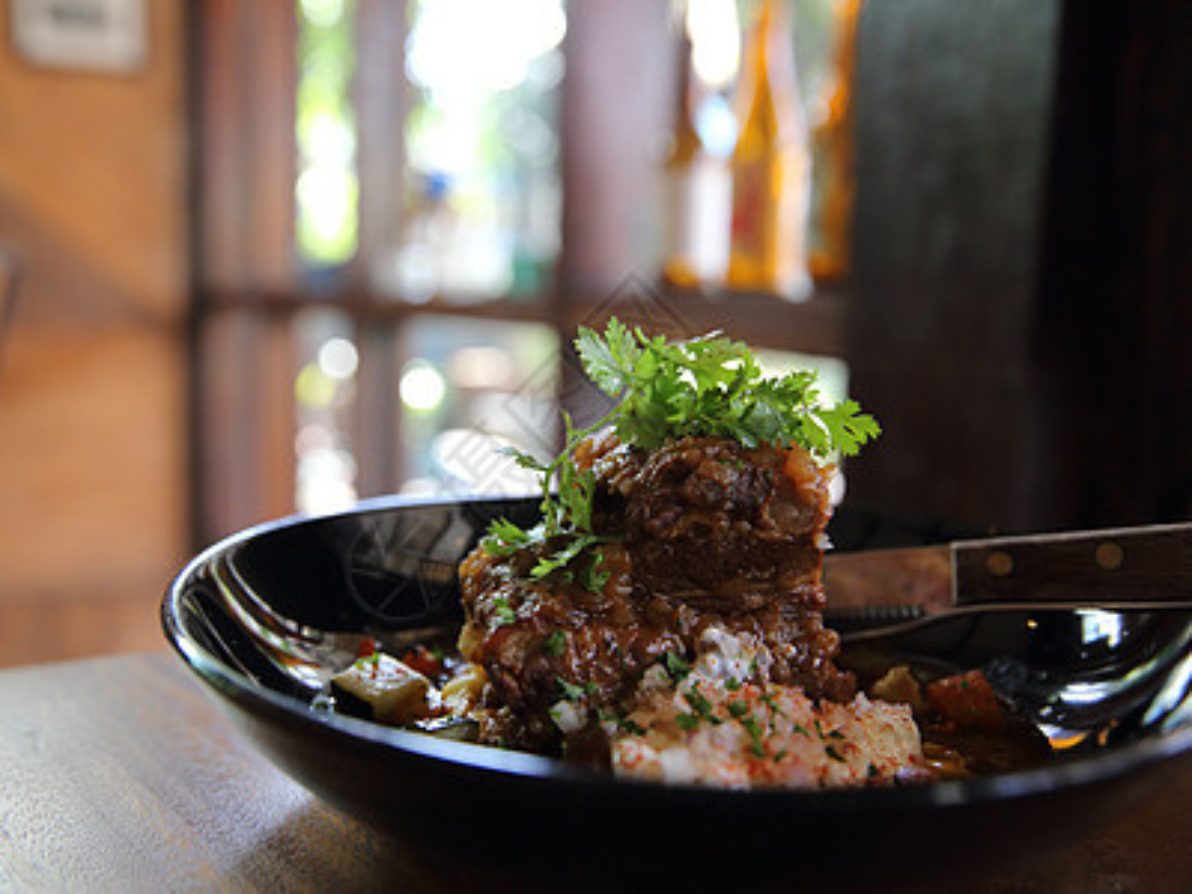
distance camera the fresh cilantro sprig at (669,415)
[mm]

431

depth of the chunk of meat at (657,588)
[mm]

428

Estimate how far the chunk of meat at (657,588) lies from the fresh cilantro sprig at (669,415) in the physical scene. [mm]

39

